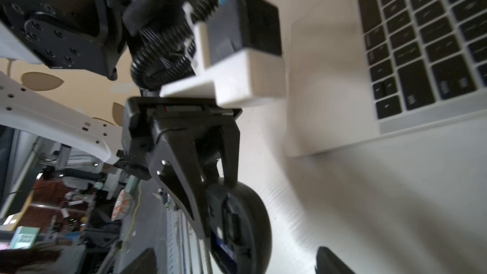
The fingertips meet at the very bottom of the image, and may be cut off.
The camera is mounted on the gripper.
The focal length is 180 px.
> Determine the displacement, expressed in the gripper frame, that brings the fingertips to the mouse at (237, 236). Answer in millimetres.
Right by 3 millimetres, up by 4 millimetres, forward by 12 millimetres.
